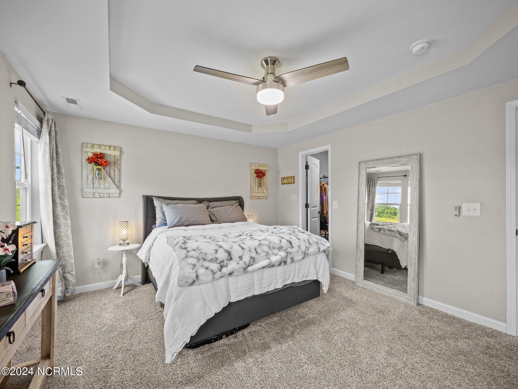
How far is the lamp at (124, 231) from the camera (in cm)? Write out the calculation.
Edges: (123, 220), (124, 245)
True span ≈ 34.2 cm
Span in pixels = √((124 - 123)² + (245 - 220)²) = 25 px
Focal length ≈ 210 px
Distance from the camera = focal length × true span / span in pixels = 210 × 34.2 / 25 = 287.3 cm
